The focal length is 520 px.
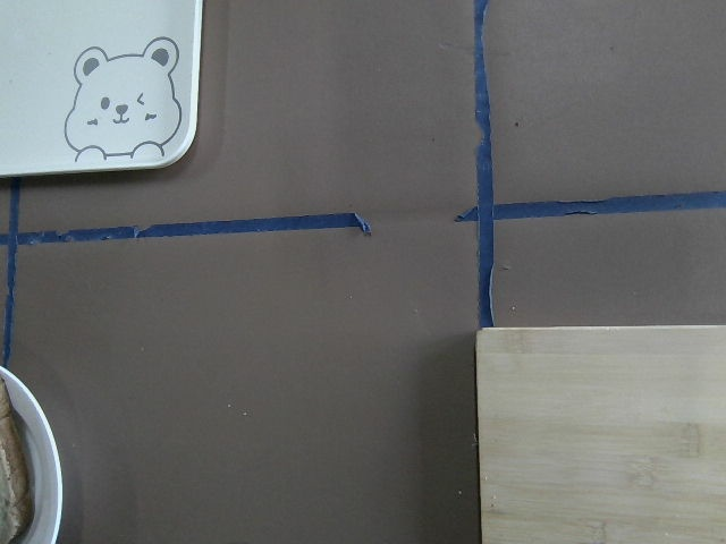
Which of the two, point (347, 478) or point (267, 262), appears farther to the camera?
point (267, 262)

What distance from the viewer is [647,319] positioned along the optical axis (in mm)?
313

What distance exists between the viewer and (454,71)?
355mm

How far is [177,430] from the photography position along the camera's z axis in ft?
1.271

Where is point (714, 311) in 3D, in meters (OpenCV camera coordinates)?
(0.205, 0.024, 0.304)

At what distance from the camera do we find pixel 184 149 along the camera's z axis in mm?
395

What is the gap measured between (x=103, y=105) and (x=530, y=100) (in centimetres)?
33.1

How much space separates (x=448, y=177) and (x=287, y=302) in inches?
5.59

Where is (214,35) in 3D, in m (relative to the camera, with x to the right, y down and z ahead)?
(-0.116, -0.183, 0.408)

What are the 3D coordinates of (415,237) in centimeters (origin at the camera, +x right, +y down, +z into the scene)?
(3.5, -2.2, 35.3)

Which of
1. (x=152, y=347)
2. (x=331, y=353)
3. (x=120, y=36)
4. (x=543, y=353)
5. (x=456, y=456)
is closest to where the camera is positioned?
(x=543, y=353)

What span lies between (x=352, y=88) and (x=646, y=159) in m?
0.199

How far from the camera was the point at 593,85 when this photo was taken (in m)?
0.332

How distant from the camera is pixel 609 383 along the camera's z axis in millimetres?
301

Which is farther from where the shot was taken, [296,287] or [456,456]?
[296,287]

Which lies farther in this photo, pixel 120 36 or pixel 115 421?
pixel 120 36

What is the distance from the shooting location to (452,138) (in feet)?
1.156

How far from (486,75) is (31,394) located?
0.397 meters

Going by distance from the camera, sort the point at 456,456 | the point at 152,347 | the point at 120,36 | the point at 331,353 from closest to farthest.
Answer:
the point at 456,456
the point at 331,353
the point at 152,347
the point at 120,36

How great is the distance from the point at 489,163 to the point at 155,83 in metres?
0.268

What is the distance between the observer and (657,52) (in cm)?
32.4

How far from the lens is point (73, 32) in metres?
0.441
